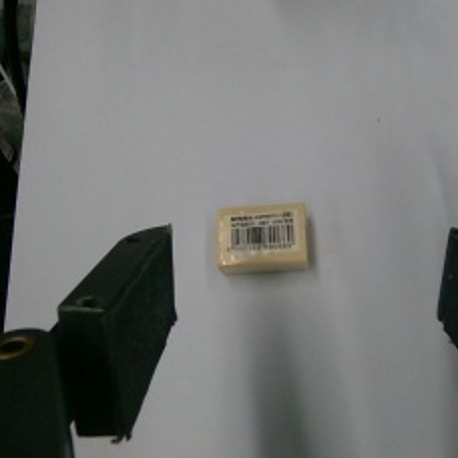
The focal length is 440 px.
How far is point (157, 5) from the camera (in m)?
0.23
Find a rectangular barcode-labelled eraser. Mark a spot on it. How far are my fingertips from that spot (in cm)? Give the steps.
Where the fingertips would meet: pixel (299, 248), depth: about 11.2 cm
Rectangular barcode-labelled eraser: pixel (260, 230), depth: about 15.9 cm
Forward = object depth - fingertip depth = 15.9 - 11.2 = 4.7 cm
Right of the fingertips: about -1.0 cm
Down from the fingertips: about -0.4 cm
Distance = sqrt(forward^2 + right^2 + down^2) = sqrt(4.7^2 + (-1.0)^2 + (-0.4)^2) = 4.8 cm
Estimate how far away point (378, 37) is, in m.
0.20
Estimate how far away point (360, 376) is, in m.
0.15
